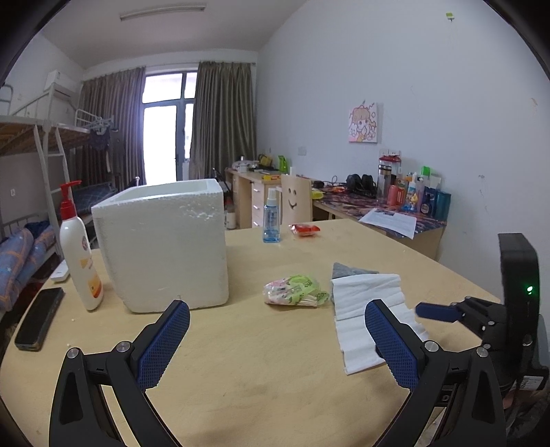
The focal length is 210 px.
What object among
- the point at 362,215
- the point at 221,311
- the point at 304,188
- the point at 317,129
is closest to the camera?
the point at 221,311

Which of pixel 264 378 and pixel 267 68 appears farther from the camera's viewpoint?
pixel 267 68

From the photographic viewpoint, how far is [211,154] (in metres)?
3.261

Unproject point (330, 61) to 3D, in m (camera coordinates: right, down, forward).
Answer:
(0.492, -1.630, 1.377)

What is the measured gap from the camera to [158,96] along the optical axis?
8.648ft

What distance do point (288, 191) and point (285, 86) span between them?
1964mm

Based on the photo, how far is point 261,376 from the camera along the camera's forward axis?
187 millimetres

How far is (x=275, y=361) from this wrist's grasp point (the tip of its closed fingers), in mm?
125

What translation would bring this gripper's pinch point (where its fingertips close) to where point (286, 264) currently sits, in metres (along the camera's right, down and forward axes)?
(0.019, 0.015, 0.285)

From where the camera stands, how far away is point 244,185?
2490 mm

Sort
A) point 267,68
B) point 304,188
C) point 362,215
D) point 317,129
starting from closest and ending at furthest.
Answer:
point 362,215 → point 304,188 → point 317,129 → point 267,68

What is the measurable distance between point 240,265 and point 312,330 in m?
0.202

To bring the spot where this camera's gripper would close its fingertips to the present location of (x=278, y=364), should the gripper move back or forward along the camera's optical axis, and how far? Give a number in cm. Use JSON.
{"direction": "forward", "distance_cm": 7.2}

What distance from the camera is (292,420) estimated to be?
0.139 m

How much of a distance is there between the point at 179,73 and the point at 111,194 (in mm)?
2415

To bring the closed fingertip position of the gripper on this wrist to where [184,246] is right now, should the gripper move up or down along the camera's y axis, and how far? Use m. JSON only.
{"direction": "up", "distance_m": 0.026}

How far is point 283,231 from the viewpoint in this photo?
0.594 m

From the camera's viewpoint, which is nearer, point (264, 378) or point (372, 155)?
point (264, 378)

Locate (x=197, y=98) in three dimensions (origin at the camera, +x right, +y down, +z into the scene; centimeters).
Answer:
(-132.2, -236.6, 280.7)

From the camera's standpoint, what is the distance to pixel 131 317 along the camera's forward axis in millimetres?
240

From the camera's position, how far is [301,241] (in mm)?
527

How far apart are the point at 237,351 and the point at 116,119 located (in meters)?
3.947

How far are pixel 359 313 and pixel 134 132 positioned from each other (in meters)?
3.869

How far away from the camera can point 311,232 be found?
1.791 ft

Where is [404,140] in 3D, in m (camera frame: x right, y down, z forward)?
(0.774, -0.598, 1.003)

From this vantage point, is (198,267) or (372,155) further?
(372,155)

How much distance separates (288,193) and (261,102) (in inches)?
106.46
